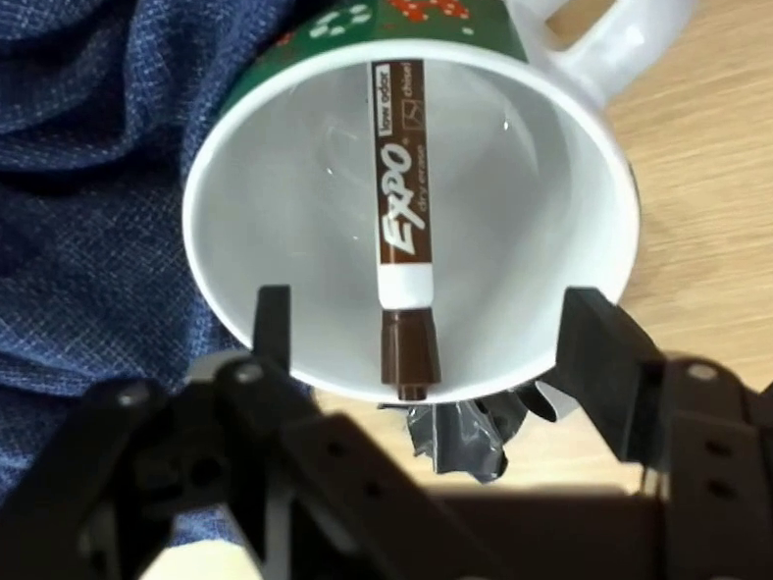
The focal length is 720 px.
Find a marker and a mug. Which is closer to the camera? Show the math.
Marker: pixel (397, 79), depth ≈ 21.6 cm
Mug: pixel (533, 179), depth ≈ 24.4 cm
Depths: 21.6 < 24.4
Closer: marker
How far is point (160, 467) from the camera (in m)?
0.112
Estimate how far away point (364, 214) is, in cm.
24.9
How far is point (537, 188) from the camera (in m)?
0.241
